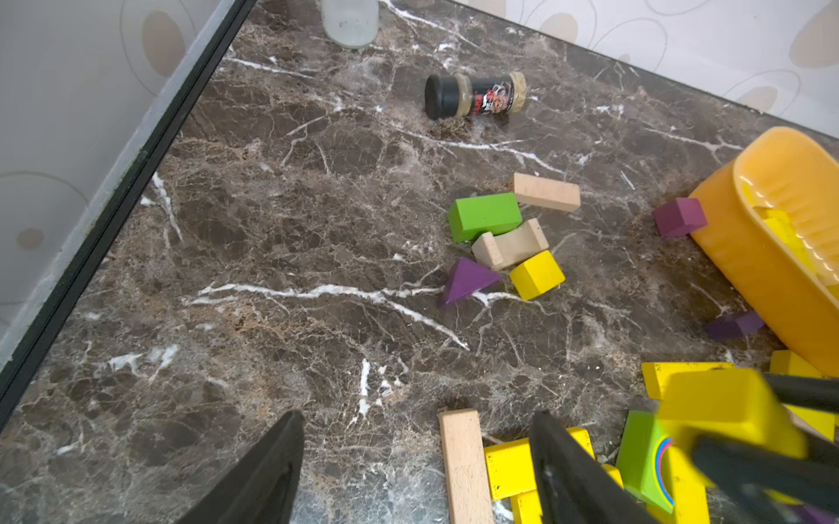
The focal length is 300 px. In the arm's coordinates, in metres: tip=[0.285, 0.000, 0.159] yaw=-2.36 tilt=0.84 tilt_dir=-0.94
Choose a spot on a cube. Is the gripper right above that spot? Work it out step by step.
Cube: pixel (680, 217)
Going straight down, the gripper lands at: (385, 398)
Offset right in the image ≈ 0.306 m
Offset up in the image ≈ 0.163 m
Image right, in the arm's axes = (cos(yaw), sin(yaw)) = (cos(-2.36), sin(-2.36)) = (-0.710, -0.704)
Image up, in the arm's axes = (-sin(yaw), cos(yaw)) = (0.704, -0.710)
Move = offset right × image right + offset up × image up = 0.306 × (-0.710, -0.704) + 0.163 × (0.704, -0.710) = (-0.103, -0.331) m
New position = tip + move = (0.285, 0.000) + (-0.103, -0.331) = (0.182, -0.331) m
Length of the move = √((-0.103)² + (-0.331)²) = 0.347 m
Lined up (within 0.02 m)? 0.347 ≥ 0.02, so no
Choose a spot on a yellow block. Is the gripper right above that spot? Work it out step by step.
Yellow block: pixel (537, 275)
Going straight down, the gripper lands at: (385, 398)
Offset right in the image ≈ 0.129 m
Offset up in the image ≈ 0.093 m
Image right, in the arm's axes = (cos(yaw), sin(yaw)) = (cos(-2.36), sin(-2.36)) = (-0.710, -0.704)
Image up, in the arm's axes = (-sin(yaw), cos(yaw)) = (0.704, -0.710)
Move = offset right × image right + offset up × image up = 0.129 × (-0.710, -0.704) + 0.093 × (0.704, -0.710) = (-0.026, -0.157) m
New position = tip + move = (0.285, 0.000) + (-0.026, -0.157) = (0.259, -0.157) m
Length of the move = √((-0.026)² + (-0.157)²) = 0.159 m
Lined up (within 0.02 m)? 0.159 ≥ 0.02, so no
